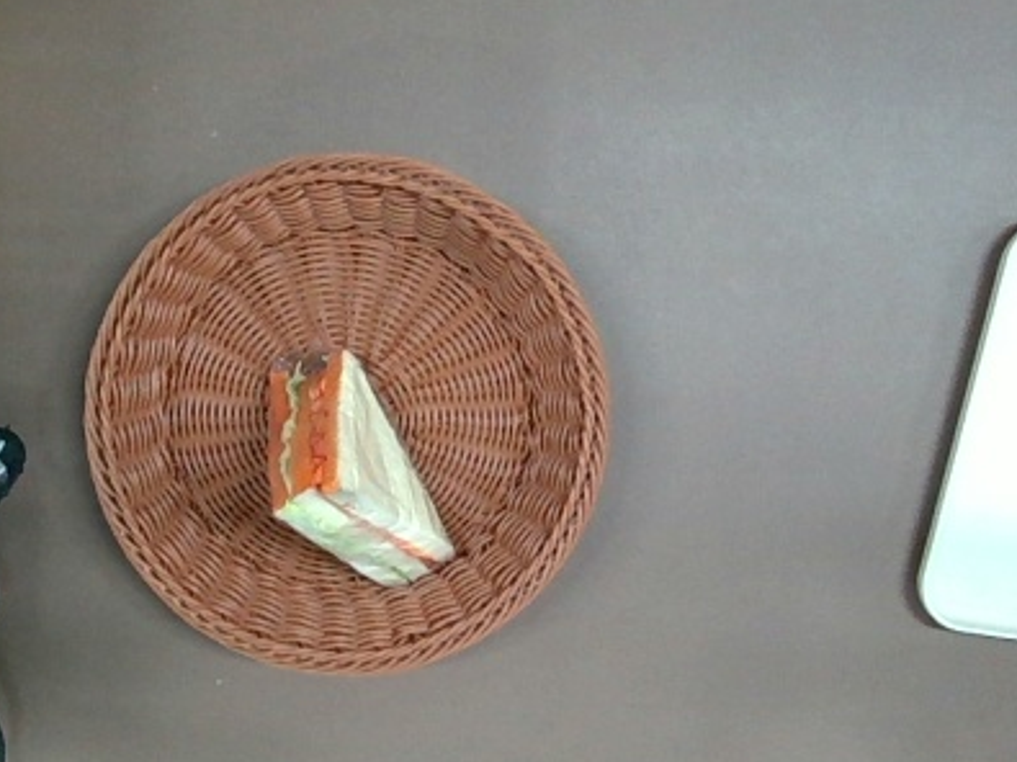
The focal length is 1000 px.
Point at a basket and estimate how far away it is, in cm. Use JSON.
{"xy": [508, 258], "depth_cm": 55.1}
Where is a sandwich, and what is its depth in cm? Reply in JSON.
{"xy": [346, 469], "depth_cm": 49.1}
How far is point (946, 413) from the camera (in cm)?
62.1
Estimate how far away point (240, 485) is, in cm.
60.0
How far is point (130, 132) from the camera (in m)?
0.577
